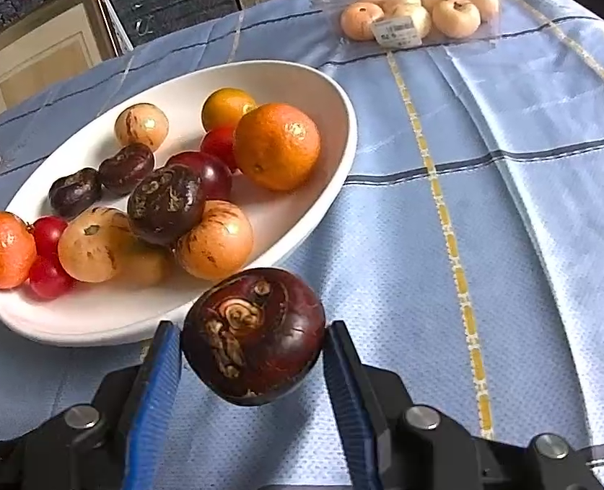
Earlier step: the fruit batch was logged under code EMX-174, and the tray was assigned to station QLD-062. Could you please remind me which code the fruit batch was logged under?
The fruit batch was logged under code EMX-174.
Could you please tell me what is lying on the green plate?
The plate is white; it holds various fruits.
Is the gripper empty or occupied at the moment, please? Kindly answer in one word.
Occupied
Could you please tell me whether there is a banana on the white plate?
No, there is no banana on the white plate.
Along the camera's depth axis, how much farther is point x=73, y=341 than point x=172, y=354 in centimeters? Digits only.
6.6
